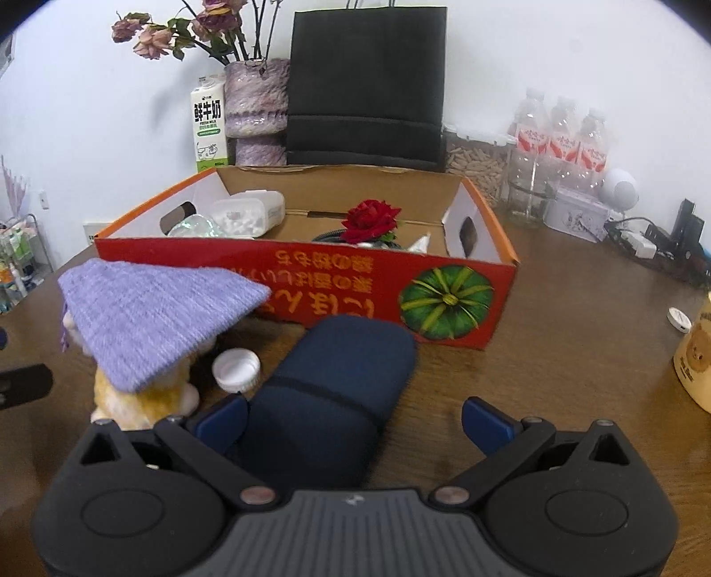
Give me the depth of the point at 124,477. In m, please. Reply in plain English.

The point at 124,477 lies at roughly 0.051 m from the camera.

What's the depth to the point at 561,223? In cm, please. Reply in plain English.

The point at 561,223 is at a depth of 43.6 cm.

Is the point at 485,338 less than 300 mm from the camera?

yes

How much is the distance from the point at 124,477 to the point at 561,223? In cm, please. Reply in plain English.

The point at 124,477 and the point at 561,223 are 56.9 cm apart.

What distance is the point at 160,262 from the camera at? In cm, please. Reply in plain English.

From the viewpoint of this photo, the point at 160,262 is 21.4 cm away.

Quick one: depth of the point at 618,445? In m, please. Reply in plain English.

Relative to the camera, the point at 618,445 sits at a depth of 0.065 m.

